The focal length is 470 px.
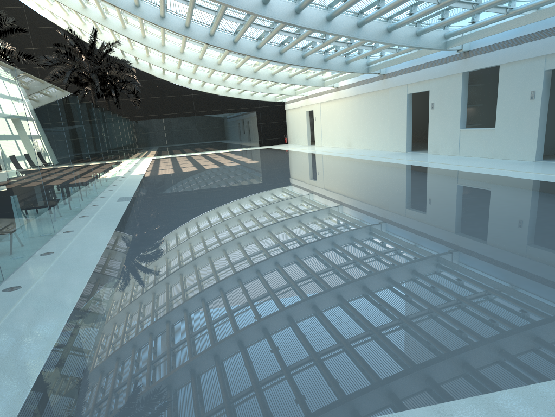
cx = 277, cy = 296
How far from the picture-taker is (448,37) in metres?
14.5

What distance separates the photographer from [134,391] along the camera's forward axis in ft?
9.91

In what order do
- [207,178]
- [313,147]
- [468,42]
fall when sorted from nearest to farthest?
[468,42], [207,178], [313,147]

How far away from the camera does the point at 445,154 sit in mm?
17058

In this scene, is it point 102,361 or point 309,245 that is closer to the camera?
point 102,361

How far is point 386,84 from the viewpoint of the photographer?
20611mm

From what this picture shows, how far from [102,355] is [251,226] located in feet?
15.2

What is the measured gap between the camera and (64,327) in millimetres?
4171

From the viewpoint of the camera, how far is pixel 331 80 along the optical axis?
24.7 meters

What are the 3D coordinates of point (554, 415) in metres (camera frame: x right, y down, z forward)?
(1.42, 0.61, 2.42)

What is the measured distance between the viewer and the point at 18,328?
420 cm

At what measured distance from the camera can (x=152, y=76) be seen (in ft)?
116

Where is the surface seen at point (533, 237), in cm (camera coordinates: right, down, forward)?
(311, -72, 574)

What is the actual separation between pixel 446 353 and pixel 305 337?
1.00 m

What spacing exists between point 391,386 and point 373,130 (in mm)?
21941

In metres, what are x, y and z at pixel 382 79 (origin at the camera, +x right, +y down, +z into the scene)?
(4.66, -9.58, 20.89)

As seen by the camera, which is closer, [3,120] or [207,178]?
[3,120]

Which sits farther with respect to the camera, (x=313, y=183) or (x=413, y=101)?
(x=413, y=101)

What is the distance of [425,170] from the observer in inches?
530

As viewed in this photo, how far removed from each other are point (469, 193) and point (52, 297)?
7.67m

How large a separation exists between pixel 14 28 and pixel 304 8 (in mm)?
11080

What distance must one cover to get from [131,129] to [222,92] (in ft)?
27.6

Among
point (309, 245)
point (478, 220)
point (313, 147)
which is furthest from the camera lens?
point (313, 147)
